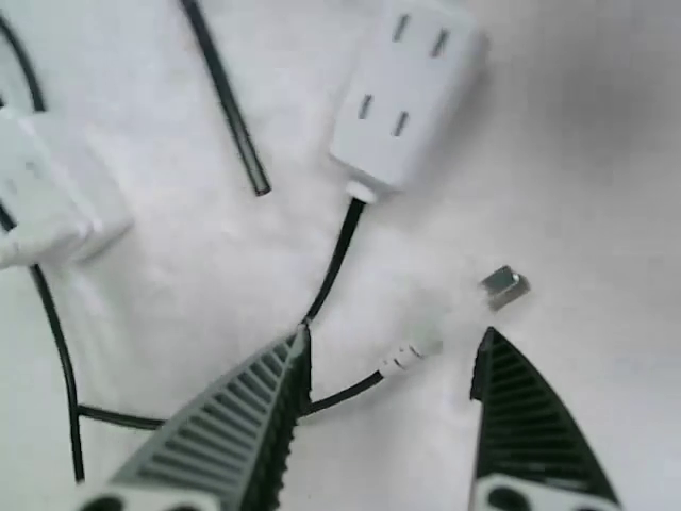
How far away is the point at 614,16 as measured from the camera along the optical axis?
0.446ft

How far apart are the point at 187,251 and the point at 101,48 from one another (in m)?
0.08

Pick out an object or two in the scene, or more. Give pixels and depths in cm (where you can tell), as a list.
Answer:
- black cable (338,257)
- table (596,160): 14.2 cm
- two-prong plug (417,347): 16.6 cm

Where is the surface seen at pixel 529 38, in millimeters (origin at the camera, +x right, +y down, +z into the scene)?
(56, -64, 142)

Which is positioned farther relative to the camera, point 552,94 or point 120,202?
point 120,202

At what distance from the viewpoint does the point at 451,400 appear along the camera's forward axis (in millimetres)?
166

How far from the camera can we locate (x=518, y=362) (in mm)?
110

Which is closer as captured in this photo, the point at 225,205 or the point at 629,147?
the point at 629,147

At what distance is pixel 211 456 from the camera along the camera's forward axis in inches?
3.31

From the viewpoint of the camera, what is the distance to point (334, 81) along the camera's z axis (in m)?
0.16

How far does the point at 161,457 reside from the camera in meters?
0.08

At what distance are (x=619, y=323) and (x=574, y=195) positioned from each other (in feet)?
0.14

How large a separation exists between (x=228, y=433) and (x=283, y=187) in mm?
99

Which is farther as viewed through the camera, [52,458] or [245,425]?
[52,458]

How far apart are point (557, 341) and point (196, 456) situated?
4.61 inches

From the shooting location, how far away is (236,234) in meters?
0.18

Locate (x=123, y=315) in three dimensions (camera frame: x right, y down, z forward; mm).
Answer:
(-89, 24, 197)

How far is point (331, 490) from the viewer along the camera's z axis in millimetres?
184
